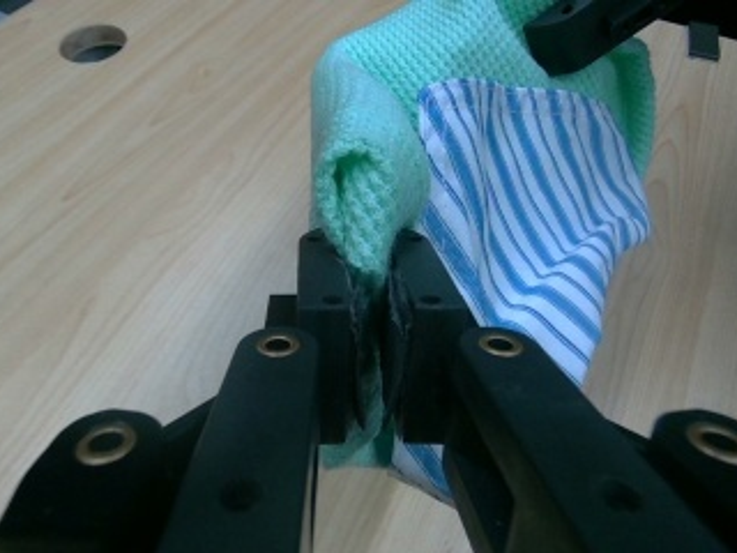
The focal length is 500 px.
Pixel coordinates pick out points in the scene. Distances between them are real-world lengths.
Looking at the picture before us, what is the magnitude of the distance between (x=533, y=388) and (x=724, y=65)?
435mm

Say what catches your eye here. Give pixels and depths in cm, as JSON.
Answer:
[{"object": "striped panel", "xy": [540, 217], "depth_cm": 15.6}]

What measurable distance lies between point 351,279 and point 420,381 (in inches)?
0.99

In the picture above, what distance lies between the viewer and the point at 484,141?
14.2 centimetres

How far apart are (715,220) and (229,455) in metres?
0.334

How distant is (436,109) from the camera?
13.0cm

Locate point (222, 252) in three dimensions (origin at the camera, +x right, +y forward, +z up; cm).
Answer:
(-8.0, 26.8, 1.3)

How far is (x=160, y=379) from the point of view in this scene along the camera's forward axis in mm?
227

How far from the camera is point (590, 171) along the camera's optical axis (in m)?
0.169

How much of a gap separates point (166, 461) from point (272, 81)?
0.332 metres

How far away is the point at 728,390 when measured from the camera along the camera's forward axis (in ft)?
0.812

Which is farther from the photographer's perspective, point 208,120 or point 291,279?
point 208,120

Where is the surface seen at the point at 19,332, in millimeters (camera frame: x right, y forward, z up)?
(-174, 233, -28)

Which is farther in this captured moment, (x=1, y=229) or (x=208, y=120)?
(x=208, y=120)

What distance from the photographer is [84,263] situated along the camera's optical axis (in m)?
0.257

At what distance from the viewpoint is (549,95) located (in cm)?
15.7

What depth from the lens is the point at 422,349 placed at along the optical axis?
81 mm

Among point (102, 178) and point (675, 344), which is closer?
point (675, 344)
